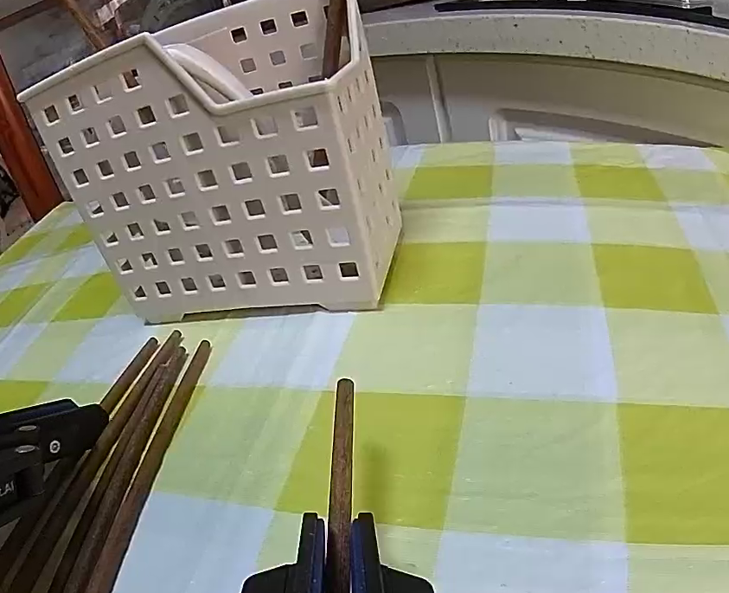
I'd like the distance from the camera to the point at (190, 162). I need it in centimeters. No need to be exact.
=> Approximately 21 cm.
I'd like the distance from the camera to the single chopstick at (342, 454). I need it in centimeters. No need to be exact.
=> Approximately 14 cm.
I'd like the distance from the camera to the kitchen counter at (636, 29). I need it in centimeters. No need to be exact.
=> Approximately 36 cm.
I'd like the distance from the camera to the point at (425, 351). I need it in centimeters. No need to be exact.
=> Approximately 22 cm.
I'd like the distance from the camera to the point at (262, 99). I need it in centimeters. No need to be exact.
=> Approximately 19 cm.
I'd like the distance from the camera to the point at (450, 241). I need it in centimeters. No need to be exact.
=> Approximately 29 cm.
